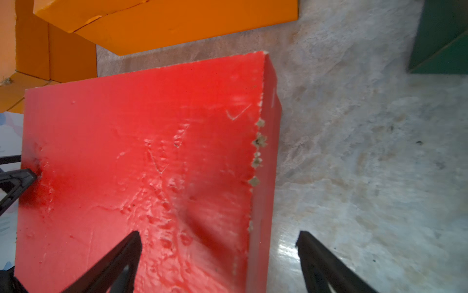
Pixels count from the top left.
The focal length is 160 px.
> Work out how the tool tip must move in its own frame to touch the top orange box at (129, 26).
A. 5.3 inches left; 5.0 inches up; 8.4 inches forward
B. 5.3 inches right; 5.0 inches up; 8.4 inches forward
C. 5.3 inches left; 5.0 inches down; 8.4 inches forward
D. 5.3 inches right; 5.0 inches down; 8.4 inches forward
A. 5.3 inches left; 5.0 inches up; 8.4 inches forward
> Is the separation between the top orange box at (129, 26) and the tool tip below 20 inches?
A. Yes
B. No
A. Yes
